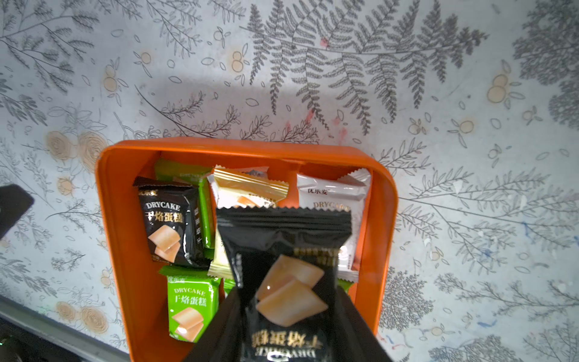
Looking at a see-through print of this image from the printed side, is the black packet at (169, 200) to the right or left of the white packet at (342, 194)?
Left.
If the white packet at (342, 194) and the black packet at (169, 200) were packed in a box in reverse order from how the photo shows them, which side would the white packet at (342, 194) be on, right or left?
Left.
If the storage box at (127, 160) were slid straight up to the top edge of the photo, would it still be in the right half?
No.
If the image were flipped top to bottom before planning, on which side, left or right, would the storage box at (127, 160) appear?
Left.
